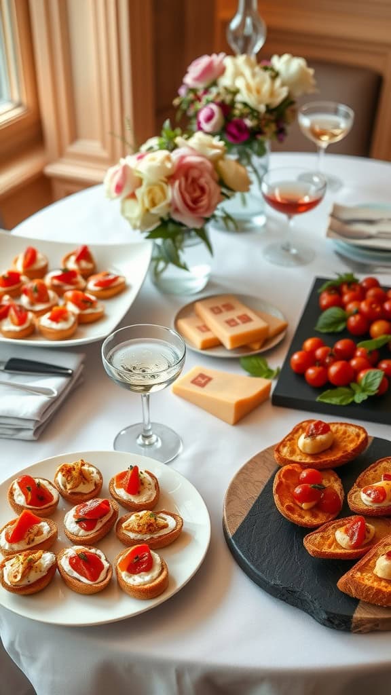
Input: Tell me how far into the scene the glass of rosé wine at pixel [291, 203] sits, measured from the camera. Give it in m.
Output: 1.51m
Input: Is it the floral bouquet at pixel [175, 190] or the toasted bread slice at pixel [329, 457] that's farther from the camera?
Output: the floral bouquet
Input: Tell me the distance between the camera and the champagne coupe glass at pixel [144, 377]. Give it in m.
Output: 1.16m
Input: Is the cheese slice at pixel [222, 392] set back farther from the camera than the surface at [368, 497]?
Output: yes
